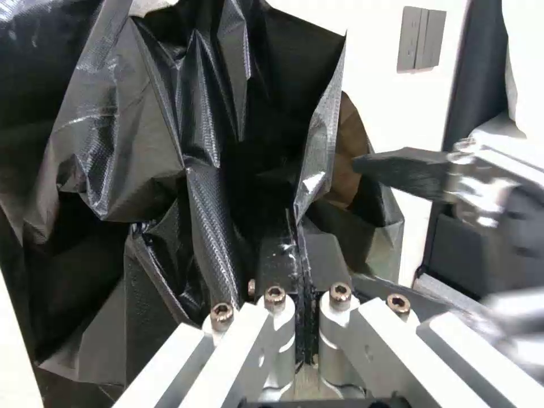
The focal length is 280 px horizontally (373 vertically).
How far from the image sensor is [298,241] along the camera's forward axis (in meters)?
0.10

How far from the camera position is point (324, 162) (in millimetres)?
106

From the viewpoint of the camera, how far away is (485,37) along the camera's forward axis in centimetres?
73.1
